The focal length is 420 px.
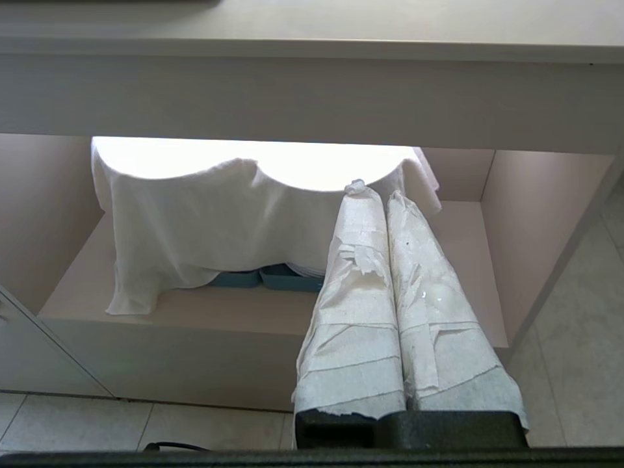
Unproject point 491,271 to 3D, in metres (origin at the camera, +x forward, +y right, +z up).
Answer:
(0.777, 0.343, -0.071)

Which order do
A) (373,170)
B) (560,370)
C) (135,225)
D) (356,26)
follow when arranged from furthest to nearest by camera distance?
(560,370)
(135,225)
(373,170)
(356,26)

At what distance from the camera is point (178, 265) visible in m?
0.743

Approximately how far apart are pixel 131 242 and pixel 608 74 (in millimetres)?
687

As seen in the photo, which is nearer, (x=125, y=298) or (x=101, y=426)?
(x=125, y=298)

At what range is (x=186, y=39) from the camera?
1.157 feet

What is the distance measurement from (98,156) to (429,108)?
548mm

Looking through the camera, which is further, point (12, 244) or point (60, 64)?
point (12, 244)

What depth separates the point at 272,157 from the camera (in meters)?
0.628

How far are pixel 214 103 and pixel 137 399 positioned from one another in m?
0.931

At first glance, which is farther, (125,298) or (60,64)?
(125,298)

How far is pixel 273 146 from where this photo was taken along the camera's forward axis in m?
0.639

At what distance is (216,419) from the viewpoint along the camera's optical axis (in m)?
1.038

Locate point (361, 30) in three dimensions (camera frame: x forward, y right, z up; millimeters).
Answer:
(344, 41, 168)

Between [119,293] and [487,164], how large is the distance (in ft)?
2.470

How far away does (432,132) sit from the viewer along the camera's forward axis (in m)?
0.395

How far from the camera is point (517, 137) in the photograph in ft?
1.272

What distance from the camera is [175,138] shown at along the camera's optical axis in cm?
44.5

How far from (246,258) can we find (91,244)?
0.381m

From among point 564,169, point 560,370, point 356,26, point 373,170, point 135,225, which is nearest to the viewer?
point 356,26

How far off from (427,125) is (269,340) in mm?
501

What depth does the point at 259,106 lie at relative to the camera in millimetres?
398

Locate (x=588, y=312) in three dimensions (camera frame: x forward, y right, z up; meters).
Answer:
(1.133, 0.791, -0.224)
